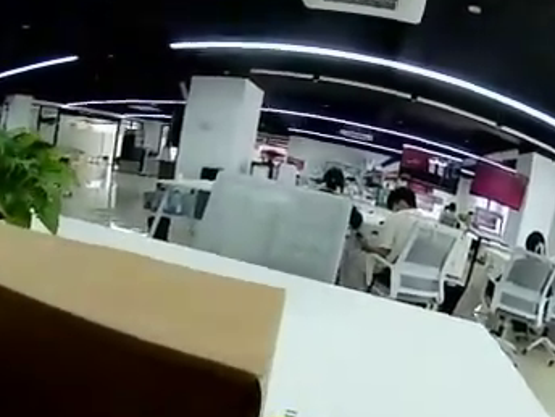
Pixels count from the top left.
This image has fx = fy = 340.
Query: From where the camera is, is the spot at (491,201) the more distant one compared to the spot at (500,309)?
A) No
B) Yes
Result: B
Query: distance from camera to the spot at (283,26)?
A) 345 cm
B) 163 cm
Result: A
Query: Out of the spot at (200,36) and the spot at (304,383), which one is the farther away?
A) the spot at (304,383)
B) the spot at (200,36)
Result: B
